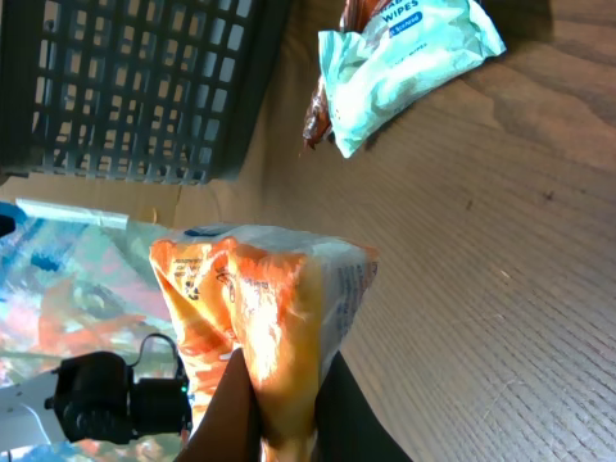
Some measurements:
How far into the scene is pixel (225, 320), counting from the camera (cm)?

Depth: 9.9 cm.

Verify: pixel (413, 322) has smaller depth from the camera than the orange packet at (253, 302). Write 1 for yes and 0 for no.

0

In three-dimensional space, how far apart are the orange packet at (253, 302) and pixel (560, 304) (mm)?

Somewhere around 132 mm.

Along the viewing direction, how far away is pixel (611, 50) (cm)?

Close to 15.8 cm.

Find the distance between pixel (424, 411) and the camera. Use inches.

That's 8.2 in.

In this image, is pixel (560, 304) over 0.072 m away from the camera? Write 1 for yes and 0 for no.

1

